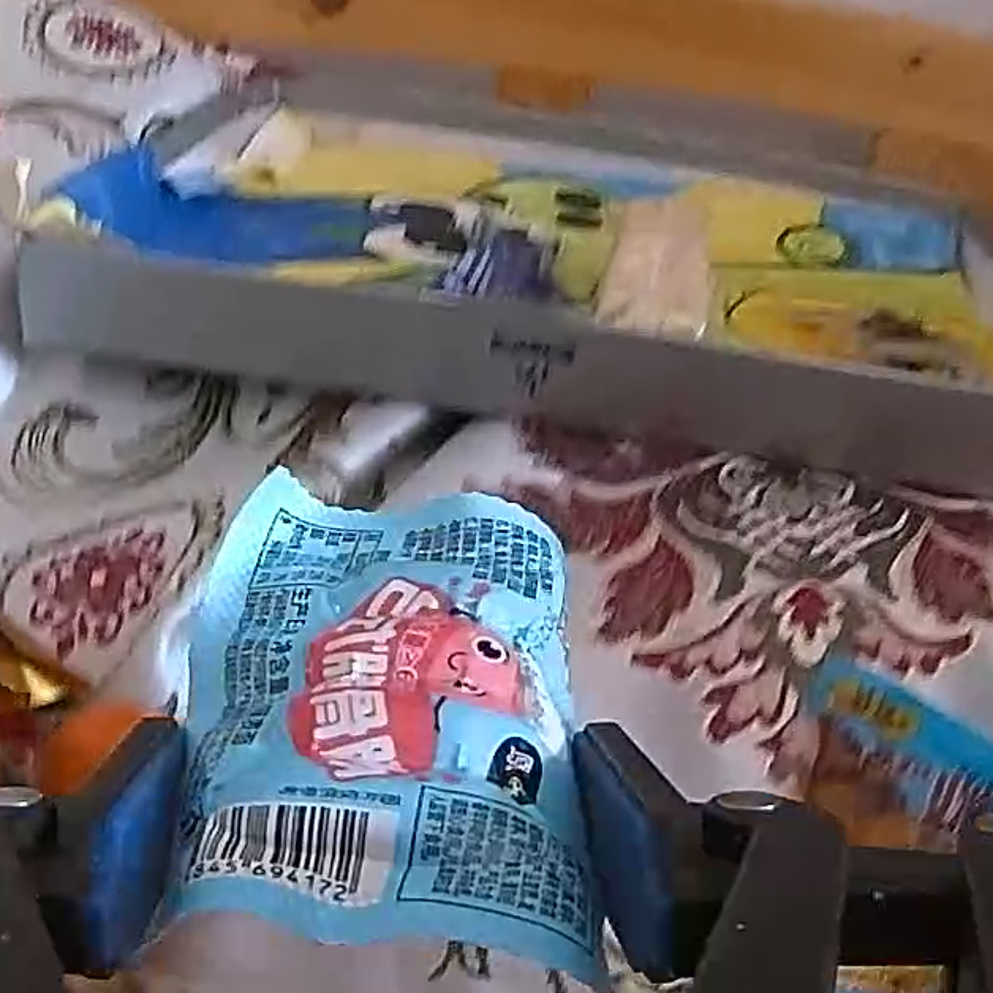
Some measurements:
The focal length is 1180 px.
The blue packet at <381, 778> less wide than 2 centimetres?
No.
